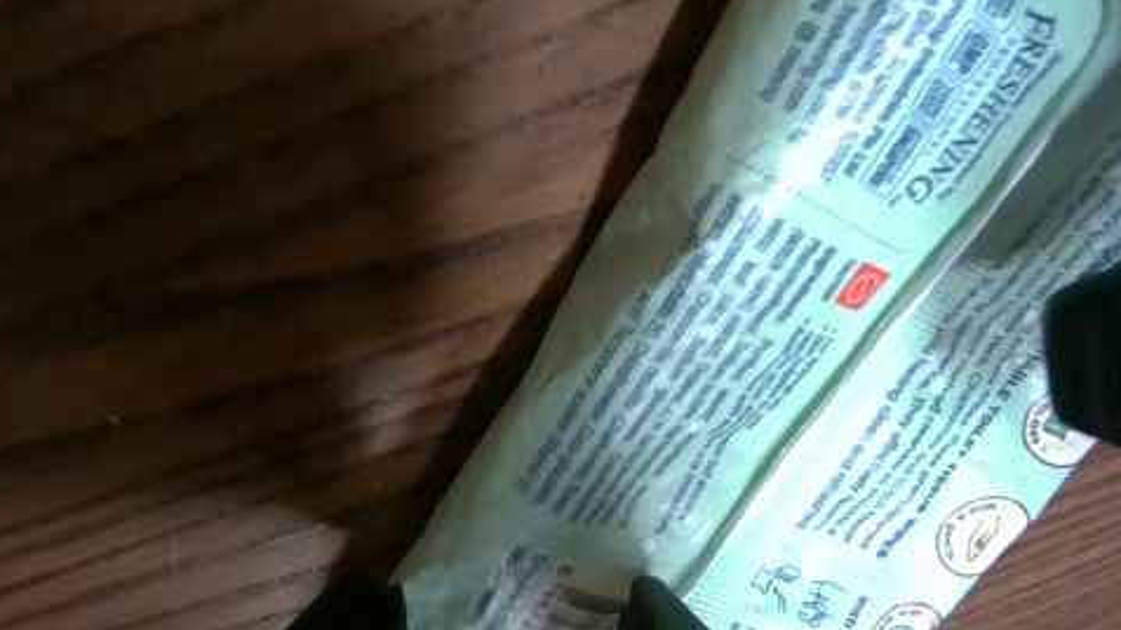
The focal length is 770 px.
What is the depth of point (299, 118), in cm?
8.4
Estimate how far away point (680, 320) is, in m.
0.09
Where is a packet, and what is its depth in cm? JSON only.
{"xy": [779, 438], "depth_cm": 9.7}
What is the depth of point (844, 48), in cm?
8.2
